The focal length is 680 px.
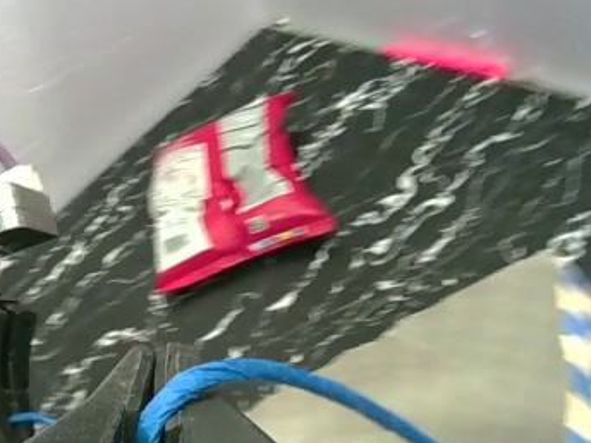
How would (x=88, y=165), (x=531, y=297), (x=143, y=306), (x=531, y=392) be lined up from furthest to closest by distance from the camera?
1. (x=88, y=165)
2. (x=143, y=306)
3. (x=531, y=297)
4. (x=531, y=392)

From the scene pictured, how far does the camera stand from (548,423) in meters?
0.51

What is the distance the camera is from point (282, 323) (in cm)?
64.4

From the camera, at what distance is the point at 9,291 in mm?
797

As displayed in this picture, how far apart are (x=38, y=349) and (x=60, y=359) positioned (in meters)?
0.04

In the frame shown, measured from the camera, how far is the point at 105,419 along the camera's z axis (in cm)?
9.6

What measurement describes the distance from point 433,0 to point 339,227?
29.6cm

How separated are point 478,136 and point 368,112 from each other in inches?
5.41

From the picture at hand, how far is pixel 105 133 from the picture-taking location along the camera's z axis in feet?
3.03

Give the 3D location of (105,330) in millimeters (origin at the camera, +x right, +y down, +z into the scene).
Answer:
(-205, 117, 705)

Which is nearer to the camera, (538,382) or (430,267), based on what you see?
(538,382)

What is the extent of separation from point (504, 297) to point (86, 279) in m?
0.45

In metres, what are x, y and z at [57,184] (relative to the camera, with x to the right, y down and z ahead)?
(-0.321, -0.051, 0.887)

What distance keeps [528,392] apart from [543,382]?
0.01 m

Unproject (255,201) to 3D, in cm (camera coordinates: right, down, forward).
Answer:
(-4.3, -2.0, 70.7)

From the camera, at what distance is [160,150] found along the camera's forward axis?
0.90 meters

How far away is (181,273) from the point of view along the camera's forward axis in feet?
2.27

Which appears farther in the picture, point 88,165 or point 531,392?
point 88,165

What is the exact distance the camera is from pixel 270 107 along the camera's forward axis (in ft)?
2.61

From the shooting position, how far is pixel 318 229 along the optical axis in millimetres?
683

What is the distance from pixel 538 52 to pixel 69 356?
0.59 metres

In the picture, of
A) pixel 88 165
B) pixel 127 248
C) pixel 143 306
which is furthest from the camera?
pixel 88 165

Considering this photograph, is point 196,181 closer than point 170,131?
Yes
